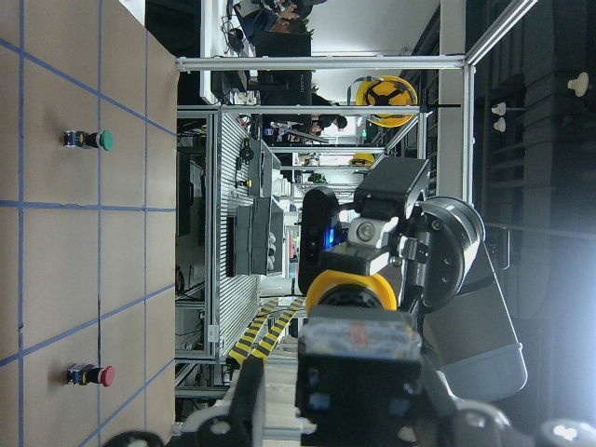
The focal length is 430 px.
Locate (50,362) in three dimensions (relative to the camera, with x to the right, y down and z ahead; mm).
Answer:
(-448, 249, 765)

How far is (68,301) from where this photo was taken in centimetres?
81.6

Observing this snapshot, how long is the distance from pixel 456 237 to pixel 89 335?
851mm

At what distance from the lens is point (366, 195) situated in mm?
209

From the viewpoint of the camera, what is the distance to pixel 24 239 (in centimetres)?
69.3

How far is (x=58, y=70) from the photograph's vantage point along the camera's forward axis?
767mm

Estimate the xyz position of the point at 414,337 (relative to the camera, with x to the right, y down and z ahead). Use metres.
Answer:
(0.036, 0.037, 0.138)

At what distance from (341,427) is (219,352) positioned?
1788 millimetres

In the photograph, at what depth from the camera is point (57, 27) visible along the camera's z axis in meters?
0.761

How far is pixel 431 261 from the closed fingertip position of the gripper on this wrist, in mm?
139

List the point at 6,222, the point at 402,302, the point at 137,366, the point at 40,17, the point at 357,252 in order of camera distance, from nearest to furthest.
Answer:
1. the point at 357,252
2. the point at 402,302
3. the point at 6,222
4. the point at 40,17
5. the point at 137,366

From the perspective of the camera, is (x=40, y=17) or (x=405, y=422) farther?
(x=40, y=17)

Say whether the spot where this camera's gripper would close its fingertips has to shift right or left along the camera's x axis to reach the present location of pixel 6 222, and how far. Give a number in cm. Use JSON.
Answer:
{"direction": "left", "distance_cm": 46.3}

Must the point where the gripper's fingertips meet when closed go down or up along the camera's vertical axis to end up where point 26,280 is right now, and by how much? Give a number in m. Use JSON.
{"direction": "down", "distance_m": 0.036}

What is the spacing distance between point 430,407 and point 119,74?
3.481 ft

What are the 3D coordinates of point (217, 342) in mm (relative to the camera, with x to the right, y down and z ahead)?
(-356, 502, 1811)

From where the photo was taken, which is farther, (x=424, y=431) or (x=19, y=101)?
(x=19, y=101)

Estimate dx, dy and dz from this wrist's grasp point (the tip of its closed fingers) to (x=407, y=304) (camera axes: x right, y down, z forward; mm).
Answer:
(49, -11, 88)

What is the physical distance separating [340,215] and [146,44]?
1024 mm

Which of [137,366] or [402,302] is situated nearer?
[402,302]

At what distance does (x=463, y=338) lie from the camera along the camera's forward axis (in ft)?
1.269

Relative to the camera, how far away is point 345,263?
0.179m

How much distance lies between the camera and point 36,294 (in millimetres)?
724

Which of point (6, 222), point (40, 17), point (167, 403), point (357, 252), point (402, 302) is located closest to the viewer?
point (357, 252)

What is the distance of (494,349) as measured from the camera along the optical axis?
384 mm

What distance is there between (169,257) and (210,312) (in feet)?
1.828

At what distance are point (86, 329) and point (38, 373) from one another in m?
0.152
